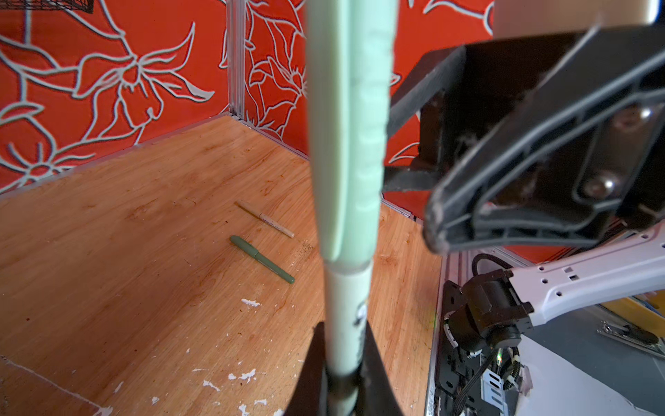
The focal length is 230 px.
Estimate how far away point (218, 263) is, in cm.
39.3
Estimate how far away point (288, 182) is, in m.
0.580
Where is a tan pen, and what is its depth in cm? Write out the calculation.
Position in the image: (243, 204)
Endpoints: (237, 201), (294, 236)
Size in pixels = sqrt((294 - 237)**2 + (236 - 201)**2) = 67 px
True size ~ 14.1 cm
Distance = focal length * true size / size in pixels = 230 * 14.1 / 67 = 48.4 cm
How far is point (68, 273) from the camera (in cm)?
32.5
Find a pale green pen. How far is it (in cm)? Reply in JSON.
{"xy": [349, 26], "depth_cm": 3.3}
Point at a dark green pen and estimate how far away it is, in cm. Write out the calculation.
Position in the image: (236, 240)
Endpoints: (231, 236), (294, 281)
Size in pixels = sqrt((294 - 231)**2 + (281 - 236)**2) = 77 px
True size ~ 13.8 cm
Distance = focal length * true size / size in pixels = 230 * 13.8 / 77 = 41.2 cm
